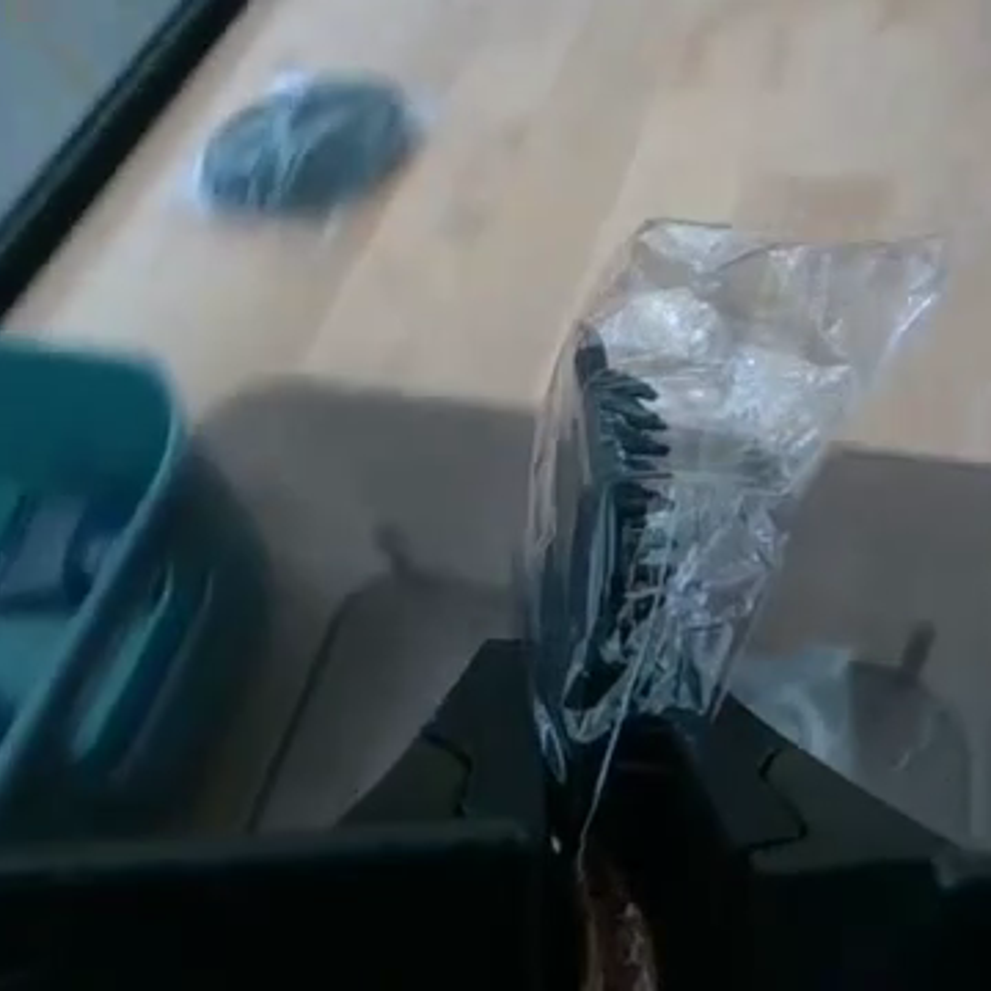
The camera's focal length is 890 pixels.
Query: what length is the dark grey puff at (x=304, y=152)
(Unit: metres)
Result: about 0.098 metres
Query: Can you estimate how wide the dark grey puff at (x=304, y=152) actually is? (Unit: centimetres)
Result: about 5.0 centimetres
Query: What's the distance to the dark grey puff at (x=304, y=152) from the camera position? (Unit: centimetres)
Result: about 35.7 centimetres
